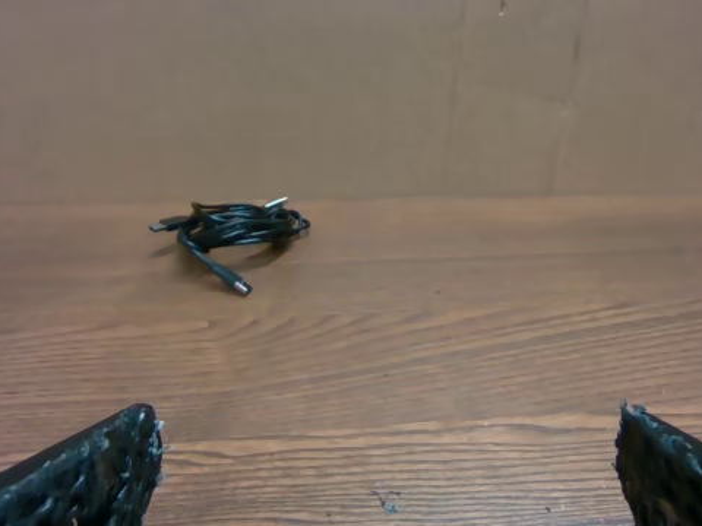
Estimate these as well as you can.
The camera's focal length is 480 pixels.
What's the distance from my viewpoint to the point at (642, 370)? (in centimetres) 33.4
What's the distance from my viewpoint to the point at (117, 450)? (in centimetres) 8.4
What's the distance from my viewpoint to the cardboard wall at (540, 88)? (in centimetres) 55.8
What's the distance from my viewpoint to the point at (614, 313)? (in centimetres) 39.5
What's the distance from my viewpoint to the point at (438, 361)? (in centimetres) 35.0
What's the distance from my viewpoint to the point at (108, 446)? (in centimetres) 8.2
